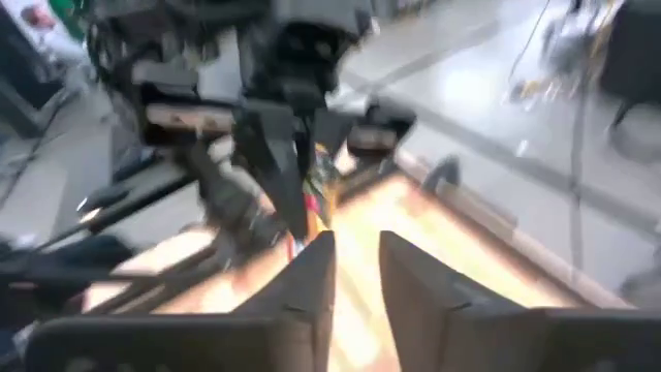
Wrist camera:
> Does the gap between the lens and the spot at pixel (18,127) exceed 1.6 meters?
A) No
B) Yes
B
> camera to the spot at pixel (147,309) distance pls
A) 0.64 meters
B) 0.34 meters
A
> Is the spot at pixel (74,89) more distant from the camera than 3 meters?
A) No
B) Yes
B
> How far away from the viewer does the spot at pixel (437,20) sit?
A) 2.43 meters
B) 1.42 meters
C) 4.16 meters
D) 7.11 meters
C
